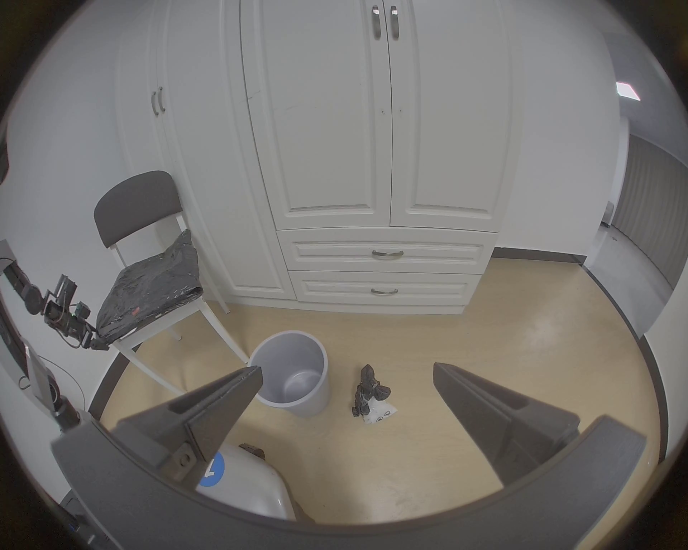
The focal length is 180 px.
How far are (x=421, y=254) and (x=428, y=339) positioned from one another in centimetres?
38.0

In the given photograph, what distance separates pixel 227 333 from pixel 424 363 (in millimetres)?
756

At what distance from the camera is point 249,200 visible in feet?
1.884

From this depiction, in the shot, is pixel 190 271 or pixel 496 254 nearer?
pixel 190 271

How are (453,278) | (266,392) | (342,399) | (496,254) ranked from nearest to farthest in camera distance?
(266,392) < (342,399) < (453,278) < (496,254)

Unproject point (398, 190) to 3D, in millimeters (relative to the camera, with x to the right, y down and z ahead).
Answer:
(160, -251, 506)

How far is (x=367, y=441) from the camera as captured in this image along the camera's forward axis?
0.457 m

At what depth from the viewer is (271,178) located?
1.711 ft

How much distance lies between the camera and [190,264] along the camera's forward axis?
1.559ft

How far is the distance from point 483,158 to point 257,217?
75.5cm

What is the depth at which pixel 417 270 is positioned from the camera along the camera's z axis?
0.671 meters

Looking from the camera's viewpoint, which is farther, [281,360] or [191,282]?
[281,360]

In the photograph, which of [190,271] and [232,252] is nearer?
[190,271]

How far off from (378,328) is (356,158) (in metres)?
0.668

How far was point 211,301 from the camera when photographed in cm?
101.1

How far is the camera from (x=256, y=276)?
0.804m

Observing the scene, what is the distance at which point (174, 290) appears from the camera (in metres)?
0.389

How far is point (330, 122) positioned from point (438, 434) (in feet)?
3.211

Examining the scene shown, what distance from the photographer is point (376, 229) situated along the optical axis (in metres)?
0.593

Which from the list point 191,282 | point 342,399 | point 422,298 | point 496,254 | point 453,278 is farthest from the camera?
point 496,254

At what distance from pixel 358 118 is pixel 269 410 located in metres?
0.956

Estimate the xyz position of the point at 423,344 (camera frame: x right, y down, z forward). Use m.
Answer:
(0.335, 0.288, 0.719)

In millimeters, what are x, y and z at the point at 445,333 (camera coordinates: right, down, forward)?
(453, 257, 745)
